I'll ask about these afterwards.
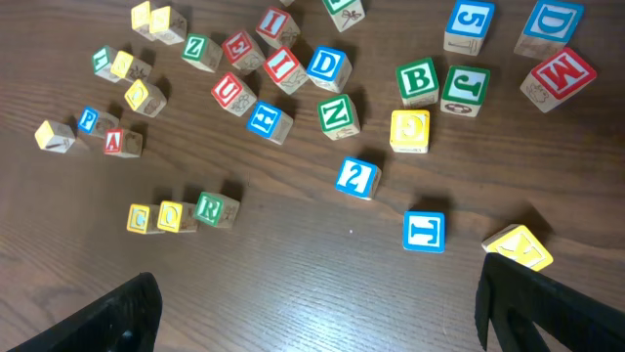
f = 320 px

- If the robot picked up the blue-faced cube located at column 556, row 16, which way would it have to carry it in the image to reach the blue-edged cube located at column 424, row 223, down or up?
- down
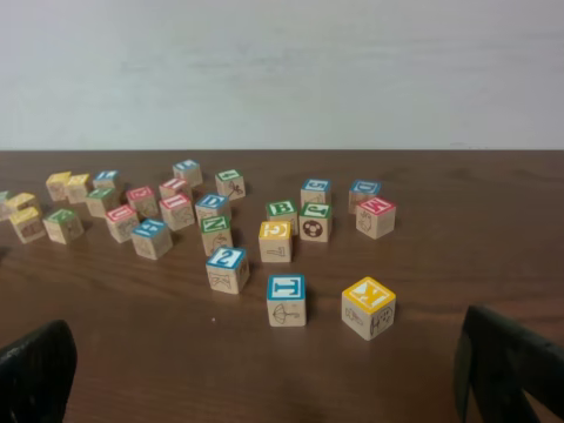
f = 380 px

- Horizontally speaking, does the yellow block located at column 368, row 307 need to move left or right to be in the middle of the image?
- left
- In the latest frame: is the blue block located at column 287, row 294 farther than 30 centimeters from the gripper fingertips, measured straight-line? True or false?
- false
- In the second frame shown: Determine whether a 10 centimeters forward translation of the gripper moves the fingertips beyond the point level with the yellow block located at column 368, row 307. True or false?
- false
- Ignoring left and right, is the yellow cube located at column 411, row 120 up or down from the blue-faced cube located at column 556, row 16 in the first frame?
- down
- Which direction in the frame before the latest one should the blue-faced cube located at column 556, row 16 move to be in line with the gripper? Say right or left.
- left
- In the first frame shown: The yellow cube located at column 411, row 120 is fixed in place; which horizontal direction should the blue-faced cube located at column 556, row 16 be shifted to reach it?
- left
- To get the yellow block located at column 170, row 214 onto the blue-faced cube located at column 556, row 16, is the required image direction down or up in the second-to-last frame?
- up
